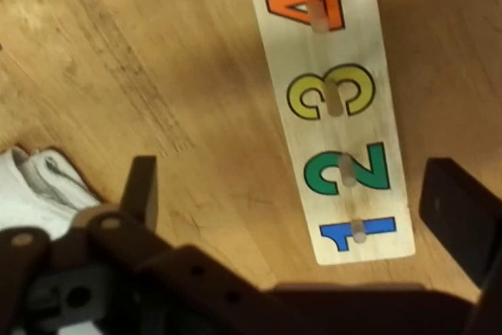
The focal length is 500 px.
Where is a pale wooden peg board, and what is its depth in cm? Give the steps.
Position in the image: (303, 48)
Edge pixels: (270, 67), (384, 49)
Span in pixels = √((384 - 270)² + (67 - 49)²) = 115 px
Real span ≈ 5.5 cm
Depth = focal length · real span / span in pixels = 500 · 5.5 / 115 = 23.9 cm
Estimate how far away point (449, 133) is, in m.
0.25
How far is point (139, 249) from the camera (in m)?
0.10
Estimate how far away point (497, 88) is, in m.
0.24
